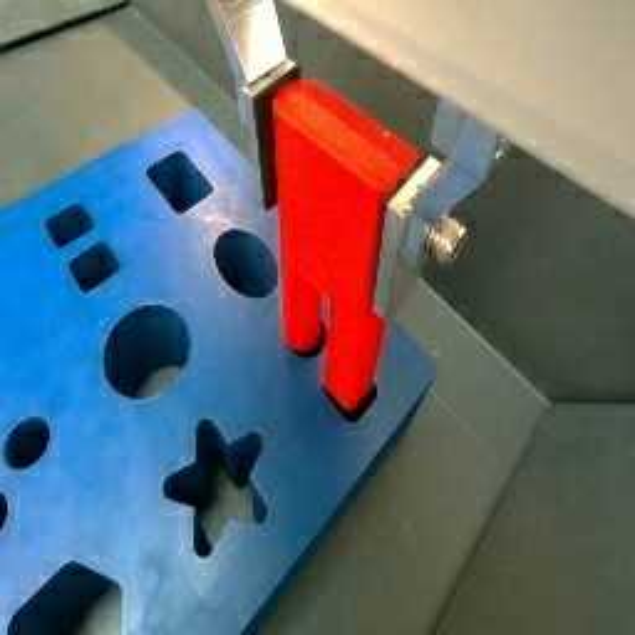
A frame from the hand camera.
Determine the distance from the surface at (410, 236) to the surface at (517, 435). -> about 18.8 cm
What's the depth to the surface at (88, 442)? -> about 17.2 cm
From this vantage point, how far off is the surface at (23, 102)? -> about 35.5 cm
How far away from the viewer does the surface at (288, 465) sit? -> about 17.5 cm
